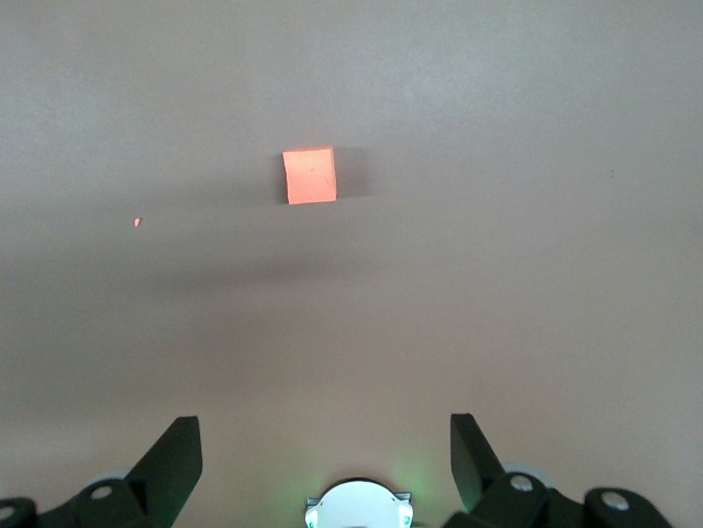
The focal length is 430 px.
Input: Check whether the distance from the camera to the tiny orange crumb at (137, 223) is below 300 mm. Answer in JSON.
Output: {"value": false}
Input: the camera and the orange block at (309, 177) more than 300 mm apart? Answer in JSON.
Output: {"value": true}
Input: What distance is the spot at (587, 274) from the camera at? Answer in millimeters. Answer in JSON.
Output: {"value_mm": 610}
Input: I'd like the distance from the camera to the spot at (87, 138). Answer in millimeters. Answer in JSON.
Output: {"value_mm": 555}
